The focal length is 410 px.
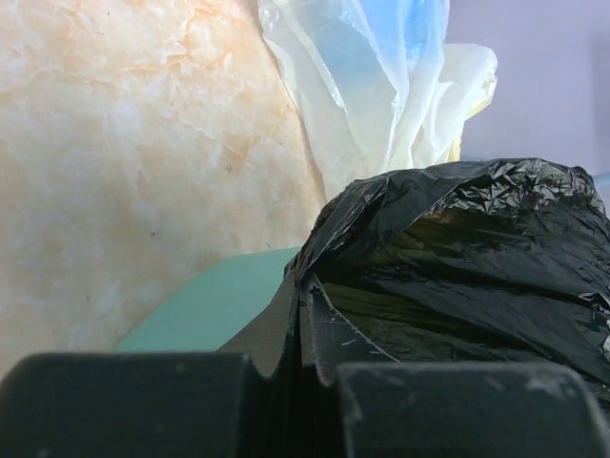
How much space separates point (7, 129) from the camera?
22.7 centimetres

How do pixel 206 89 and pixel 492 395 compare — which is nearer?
pixel 492 395

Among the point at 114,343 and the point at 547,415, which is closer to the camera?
the point at 547,415

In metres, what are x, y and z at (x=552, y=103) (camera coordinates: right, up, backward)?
(0.452, 0.229, -0.750)

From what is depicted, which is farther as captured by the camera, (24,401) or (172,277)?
(172,277)

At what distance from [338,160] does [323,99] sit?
0.069 metres

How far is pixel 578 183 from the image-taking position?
184 mm

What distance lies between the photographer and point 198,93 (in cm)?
34.7

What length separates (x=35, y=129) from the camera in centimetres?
23.9

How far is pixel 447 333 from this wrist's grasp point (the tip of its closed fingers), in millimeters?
64

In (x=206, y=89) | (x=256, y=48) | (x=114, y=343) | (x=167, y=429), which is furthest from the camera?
(x=256, y=48)

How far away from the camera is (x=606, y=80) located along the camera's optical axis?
0.702 metres

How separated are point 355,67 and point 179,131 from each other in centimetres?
20.3

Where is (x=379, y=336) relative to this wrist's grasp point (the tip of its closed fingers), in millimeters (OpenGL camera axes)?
(31, -23, -12)

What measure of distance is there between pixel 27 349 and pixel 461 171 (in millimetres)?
245

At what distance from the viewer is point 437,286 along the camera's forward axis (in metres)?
0.165

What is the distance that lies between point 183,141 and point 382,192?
8.54 inches

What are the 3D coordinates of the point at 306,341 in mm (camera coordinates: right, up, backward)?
(0, -23, -86)

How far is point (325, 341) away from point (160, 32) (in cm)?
31.7

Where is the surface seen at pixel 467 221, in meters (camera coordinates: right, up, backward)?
(0.066, 0.003, -0.168)

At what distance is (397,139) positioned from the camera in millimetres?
485

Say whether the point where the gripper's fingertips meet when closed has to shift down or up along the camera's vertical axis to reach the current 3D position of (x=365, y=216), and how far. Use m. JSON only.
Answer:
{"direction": "up", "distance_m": 0.024}

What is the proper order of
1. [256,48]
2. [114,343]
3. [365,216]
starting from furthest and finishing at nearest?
[256,48] > [114,343] > [365,216]

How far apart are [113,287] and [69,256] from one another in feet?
0.117

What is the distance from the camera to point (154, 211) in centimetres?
30.3

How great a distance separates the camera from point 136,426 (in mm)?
30

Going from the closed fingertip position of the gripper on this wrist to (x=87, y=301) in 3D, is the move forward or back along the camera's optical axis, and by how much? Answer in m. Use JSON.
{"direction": "forward", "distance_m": 0.107}
